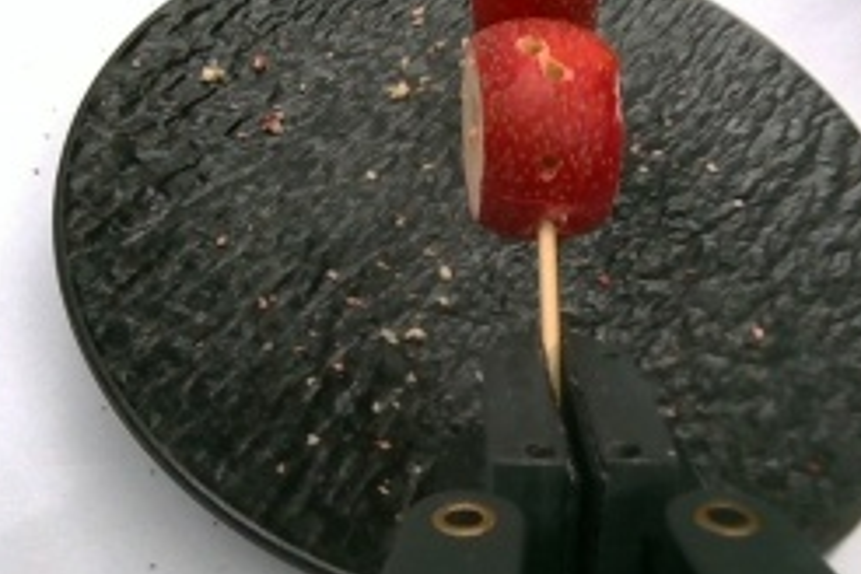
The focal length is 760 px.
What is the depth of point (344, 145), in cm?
19.6
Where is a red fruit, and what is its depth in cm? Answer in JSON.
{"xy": [540, 75], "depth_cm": 9.7}
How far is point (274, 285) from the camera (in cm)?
16.9
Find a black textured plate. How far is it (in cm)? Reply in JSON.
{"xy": [295, 292], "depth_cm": 17.0}
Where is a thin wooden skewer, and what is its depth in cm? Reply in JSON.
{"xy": [551, 236], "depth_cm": 10.2}
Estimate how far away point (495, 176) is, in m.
0.099
